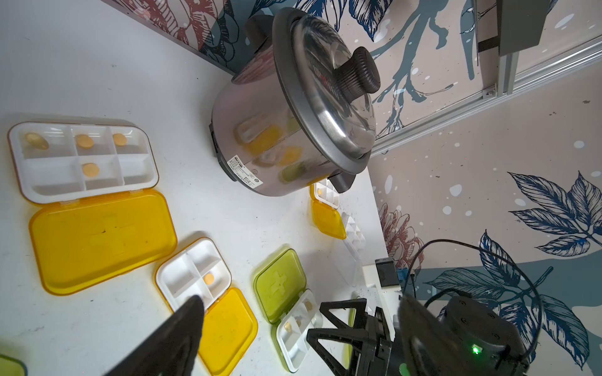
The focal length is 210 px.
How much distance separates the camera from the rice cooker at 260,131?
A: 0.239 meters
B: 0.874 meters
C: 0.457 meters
A

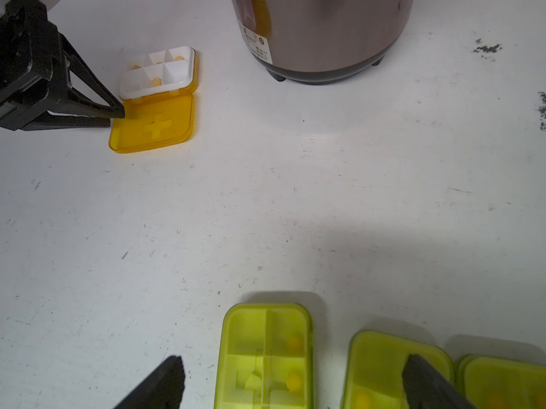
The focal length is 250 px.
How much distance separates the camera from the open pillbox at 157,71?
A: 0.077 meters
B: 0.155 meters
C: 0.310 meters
C

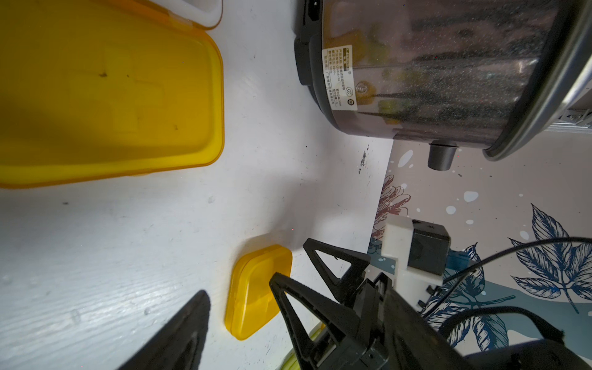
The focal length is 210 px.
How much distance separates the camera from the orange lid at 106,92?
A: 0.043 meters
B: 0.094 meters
B

